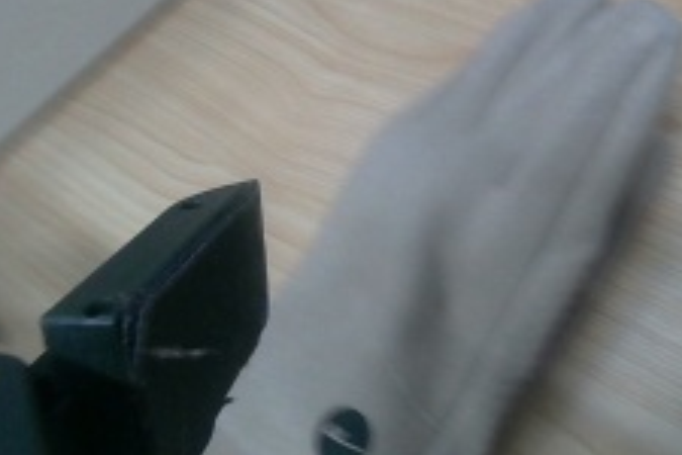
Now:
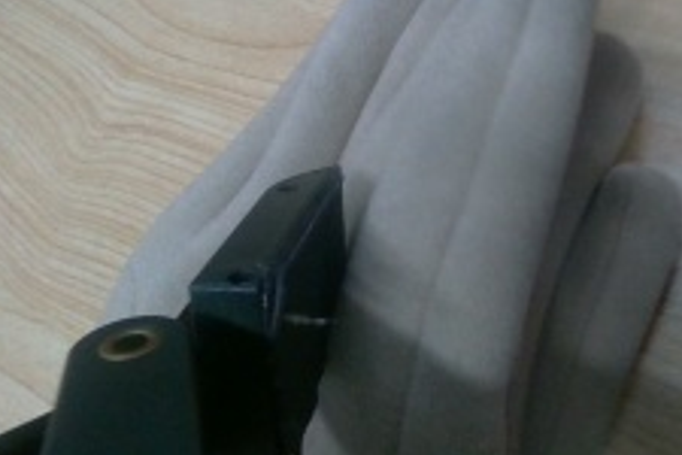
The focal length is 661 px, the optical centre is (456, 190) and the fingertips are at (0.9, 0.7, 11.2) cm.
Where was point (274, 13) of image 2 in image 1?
[430, 41]
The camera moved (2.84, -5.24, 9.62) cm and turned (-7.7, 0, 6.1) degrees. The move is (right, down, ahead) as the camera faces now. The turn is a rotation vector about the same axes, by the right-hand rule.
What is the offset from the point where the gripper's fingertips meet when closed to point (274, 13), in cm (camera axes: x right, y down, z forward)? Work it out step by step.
Same point in image 1: (430, 41)
Lens distortion: small
Corrected for the turn = (430, 41) rotated by (7.7, 0, -6.1) degrees = (408, -52)
Parallax in x = 408 - 274 = 134 px
Pixels from centre = 408 - 456 = -48 px
Depth = (focal length * move right - pixels from centre * move ahead) / parallax = (661 * 2.84 - (-48) * 9.62) / 134 = (1877.24 - (-461.76)) / 134 = 2339 / 134 = 17.5 cm
Right of the camera = (x - centre x) * depth / focal length = (274 - 456) * 17.5 / 661 = -4.8 cm
Down from the camera = (y - centre y) * depth / focal length = (13 - 190) * 17.5 / 661 = -4.7 cm
Offset = (right, down, depth) - fingertips = (-4.8, -4.7, 17.5) - (0.9, 0.7, 11.2) = (-5.7, -5.4, 6.3) cm
Between the fingers? no
